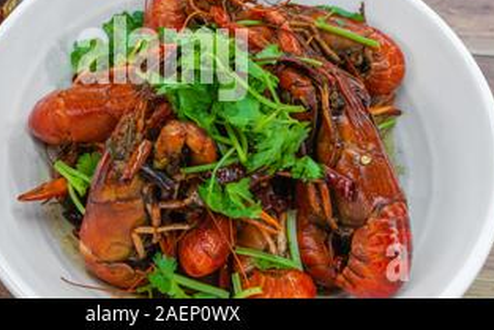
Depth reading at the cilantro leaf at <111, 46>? 0.554 metres
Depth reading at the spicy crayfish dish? 0.485 metres
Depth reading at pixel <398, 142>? 0.542 metres
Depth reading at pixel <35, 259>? 0.500 metres
